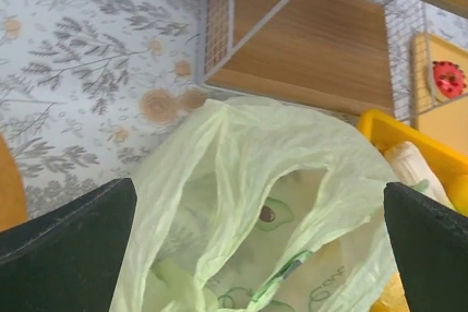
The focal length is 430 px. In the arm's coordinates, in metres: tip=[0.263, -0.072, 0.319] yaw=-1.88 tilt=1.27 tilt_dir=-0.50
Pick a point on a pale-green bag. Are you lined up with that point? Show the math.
Pale-green bag: at (216, 225)
Where the gripper would land if lowered straight down: (141, 234)
Error right in the picture ≈ 0.057 m
Error up in the picture ≈ 0.012 m
Picture right, in the arm's axes = (cos(yaw), sin(yaw)) = (cos(-1.88), sin(-1.88)) = (-0.304, -0.953)
Picture up, in the arm's axes = (-sin(yaw), cos(yaw)) = (0.953, -0.304)
Move = error right × picture right + error up × picture up = 0.057 × (-0.304, -0.953) + 0.012 × (0.953, -0.304) = (-0.006, -0.058) m
Target = tip + move = (0.263, -0.072) + (-0.006, -0.058) = (0.257, -0.130) m
Distance to move = √((-0.006)² + (-0.058)²) = 0.058 m
Lined up (within 0.02 m)? 0.058 ≥ 0.02, so no
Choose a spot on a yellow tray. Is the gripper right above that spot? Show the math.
Yellow tray: at (383, 130)
Where the gripper would land if lowered straight down: (141, 234)
Error right in the picture ≈ 0.314 m
Error up in the picture ≈ 0.159 m
Picture right, in the arm's axes = (cos(yaw), sin(yaw)) = (cos(-1.88), sin(-1.88)) = (-0.304, -0.953)
Picture up, in the arm's axes = (-sin(yaw), cos(yaw)) = (0.953, -0.304)
Move = error right × picture right + error up × picture up = 0.314 × (-0.304, -0.953) + 0.159 × (0.953, -0.304) = (0.056, -0.348) m
Target = tip + move = (0.263, -0.072) + (0.056, -0.348) = (0.319, -0.420) m
Distance to move = √(0.056² + (-0.348)²) = 0.352 m
Lined up (within 0.02 m)? 0.352 ≥ 0.02, so no
